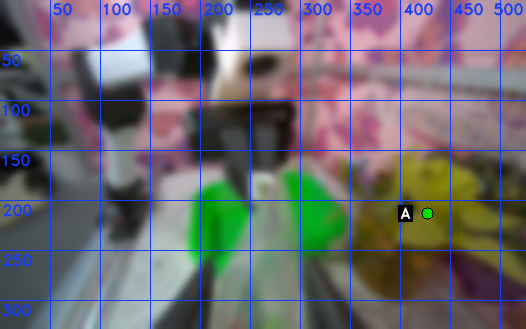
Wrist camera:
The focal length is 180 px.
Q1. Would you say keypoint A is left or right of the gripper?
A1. Right

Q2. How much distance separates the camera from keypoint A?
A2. 24.9 cm

